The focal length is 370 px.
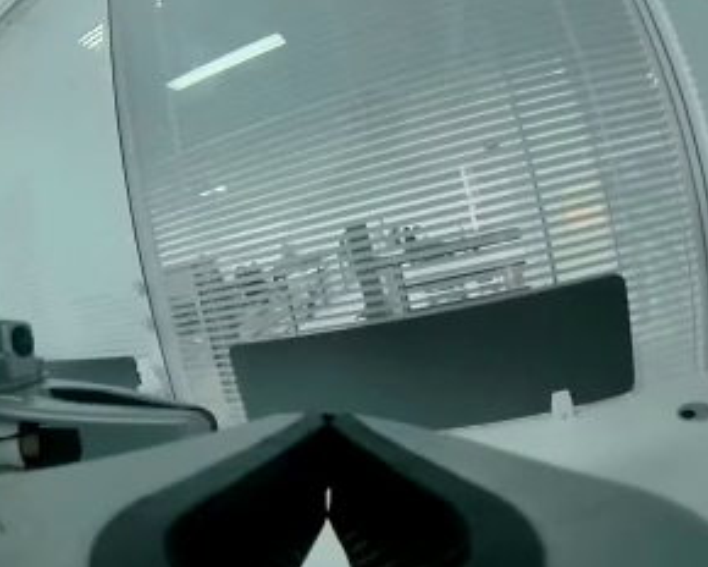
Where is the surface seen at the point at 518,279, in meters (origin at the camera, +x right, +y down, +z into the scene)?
(0.313, -0.002, 0.677)

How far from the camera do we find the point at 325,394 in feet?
2.493

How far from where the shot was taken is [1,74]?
887 millimetres

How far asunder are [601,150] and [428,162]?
1.120 ft

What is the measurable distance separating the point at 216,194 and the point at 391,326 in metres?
0.475

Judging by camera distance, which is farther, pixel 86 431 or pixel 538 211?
pixel 538 211

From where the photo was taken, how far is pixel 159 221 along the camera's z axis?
814 millimetres

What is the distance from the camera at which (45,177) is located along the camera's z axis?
889 millimetres

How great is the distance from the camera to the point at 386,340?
2.334 ft

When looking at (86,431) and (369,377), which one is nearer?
(86,431)

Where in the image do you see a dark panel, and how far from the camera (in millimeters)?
[438,350], 694 millimeters

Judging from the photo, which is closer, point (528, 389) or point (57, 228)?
point (528, 389)

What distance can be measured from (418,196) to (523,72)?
32.3 cm

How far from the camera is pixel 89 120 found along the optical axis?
817 mm

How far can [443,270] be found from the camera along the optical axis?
0.701 metres

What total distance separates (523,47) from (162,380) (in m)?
1.116

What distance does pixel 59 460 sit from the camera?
0.396ft

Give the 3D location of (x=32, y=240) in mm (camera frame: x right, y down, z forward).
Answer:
(-1028, -104, 939)
